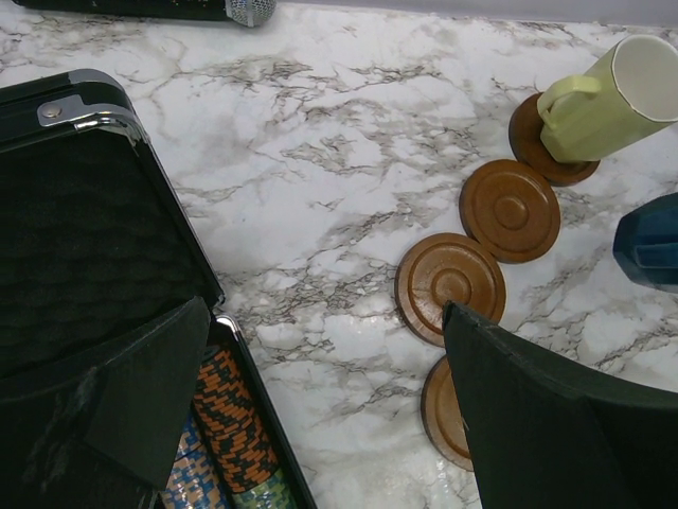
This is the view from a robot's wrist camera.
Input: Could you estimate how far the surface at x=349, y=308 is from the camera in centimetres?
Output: 38.0 centimeters.
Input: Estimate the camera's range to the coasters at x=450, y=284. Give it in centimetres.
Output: 39.6 centimeters.
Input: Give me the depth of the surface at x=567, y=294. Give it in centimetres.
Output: 42.6 centimeters.
